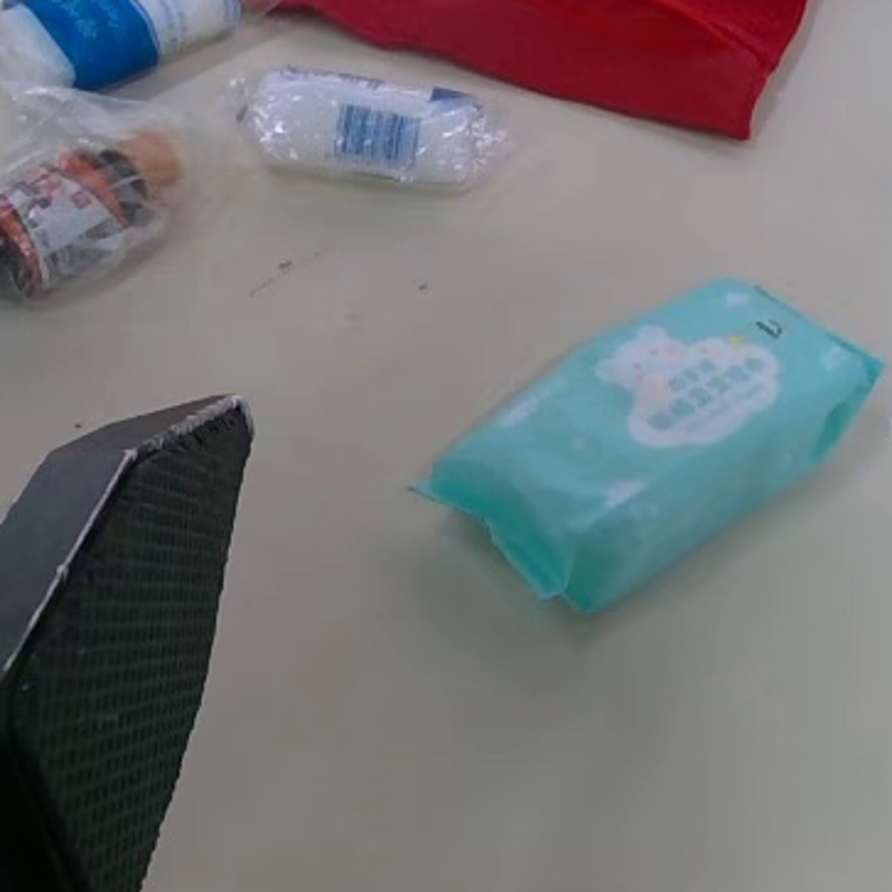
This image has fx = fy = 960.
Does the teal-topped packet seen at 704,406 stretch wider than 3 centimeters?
Yes.

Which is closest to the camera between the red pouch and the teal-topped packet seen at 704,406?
The teal-topped packet.

